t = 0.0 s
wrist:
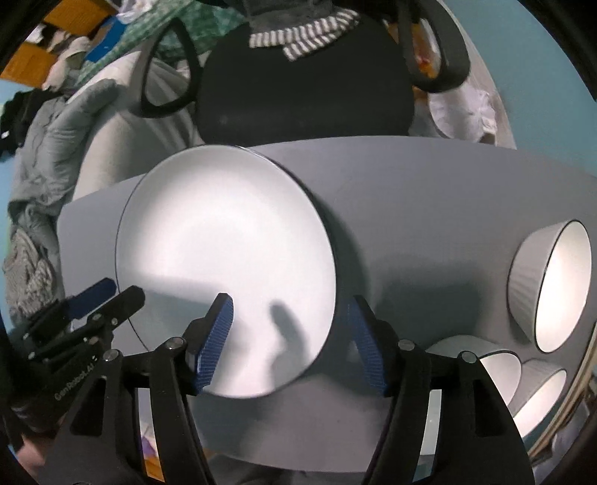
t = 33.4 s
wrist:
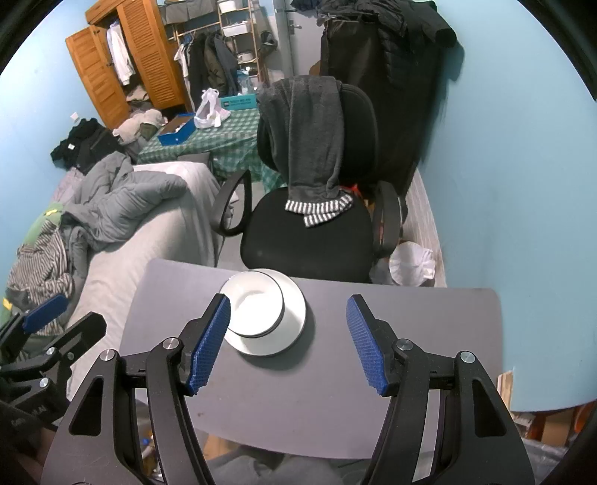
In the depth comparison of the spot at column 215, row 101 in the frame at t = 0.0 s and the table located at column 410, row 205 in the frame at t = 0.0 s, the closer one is the table located at column 410, row 205 in the frame at t = 0.0 s.
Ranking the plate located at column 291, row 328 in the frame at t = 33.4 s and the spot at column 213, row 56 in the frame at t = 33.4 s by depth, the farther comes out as the spot at column 213, row 56 in the frame at t = 33.4 s.
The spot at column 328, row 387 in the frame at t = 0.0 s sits 17.3 cm from the camera.
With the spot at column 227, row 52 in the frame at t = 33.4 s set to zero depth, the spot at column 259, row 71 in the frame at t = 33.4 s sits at 25.7 cm.
